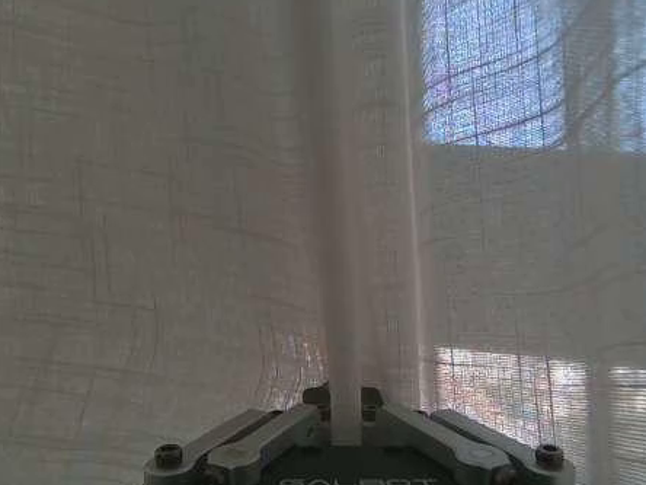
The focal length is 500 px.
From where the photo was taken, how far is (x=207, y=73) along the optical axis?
0.20 m

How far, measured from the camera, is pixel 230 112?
0.20 metres

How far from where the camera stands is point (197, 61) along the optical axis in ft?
0.65

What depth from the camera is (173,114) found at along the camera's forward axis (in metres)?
0.20

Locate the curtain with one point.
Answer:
[72,206]

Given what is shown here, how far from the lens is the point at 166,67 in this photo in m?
0.20
